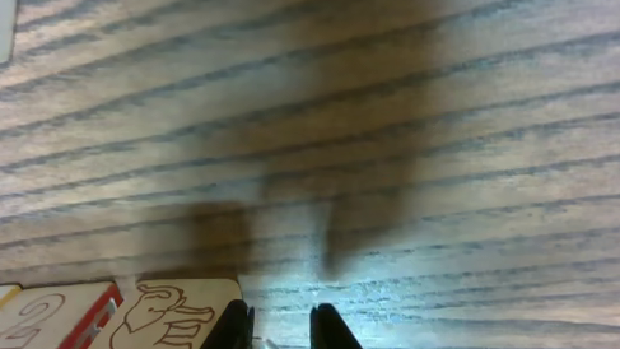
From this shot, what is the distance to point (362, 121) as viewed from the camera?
0.295 feet

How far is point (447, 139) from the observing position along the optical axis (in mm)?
90

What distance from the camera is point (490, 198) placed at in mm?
94

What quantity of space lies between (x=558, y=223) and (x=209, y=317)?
82 mm

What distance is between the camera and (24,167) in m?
0.102

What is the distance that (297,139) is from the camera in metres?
0.093

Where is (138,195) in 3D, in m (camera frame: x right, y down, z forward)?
(-0.043, 0.005, 0.102)

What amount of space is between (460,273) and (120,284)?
0.298 ft

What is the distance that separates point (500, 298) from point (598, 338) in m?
0.027

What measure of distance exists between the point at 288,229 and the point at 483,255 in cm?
4.7

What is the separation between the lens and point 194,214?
0.102 meters

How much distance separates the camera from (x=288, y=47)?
85mm

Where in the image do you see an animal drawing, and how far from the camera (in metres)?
(166,315), 0.095 metres

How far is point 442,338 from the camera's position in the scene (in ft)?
0.362

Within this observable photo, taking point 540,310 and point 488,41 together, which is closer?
point 488,41

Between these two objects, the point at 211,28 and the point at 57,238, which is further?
the point at 57,238

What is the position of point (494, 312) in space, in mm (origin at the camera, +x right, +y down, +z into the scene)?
(47, 35, 106)
